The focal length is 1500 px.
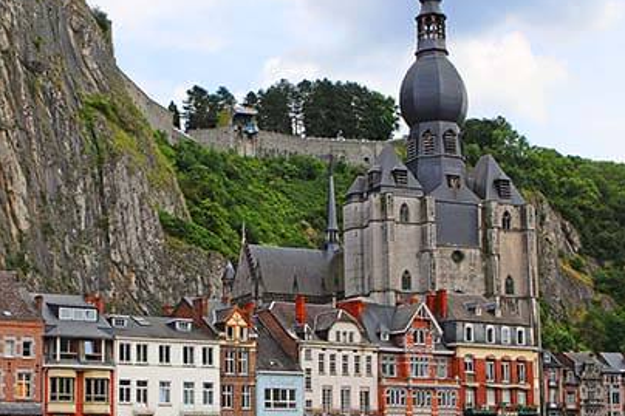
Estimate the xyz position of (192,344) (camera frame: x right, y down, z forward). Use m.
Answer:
(-6.11, 6.93, 76.44)

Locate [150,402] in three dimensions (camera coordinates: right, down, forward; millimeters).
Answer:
(-8040, 9697, 74621)

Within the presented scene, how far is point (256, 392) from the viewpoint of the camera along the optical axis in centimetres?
7909

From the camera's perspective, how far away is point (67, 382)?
71.5 m

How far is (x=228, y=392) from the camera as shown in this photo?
78.0 meters

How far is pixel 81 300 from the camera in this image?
247 feet

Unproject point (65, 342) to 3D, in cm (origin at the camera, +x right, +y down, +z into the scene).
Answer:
(-1188, 650, 7196)

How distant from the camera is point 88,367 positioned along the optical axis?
71900 mm

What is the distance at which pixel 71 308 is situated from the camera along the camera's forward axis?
73.7 metres

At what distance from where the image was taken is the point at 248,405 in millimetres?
78771

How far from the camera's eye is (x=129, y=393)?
73.9 m

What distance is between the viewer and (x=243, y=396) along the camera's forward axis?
7867 cm
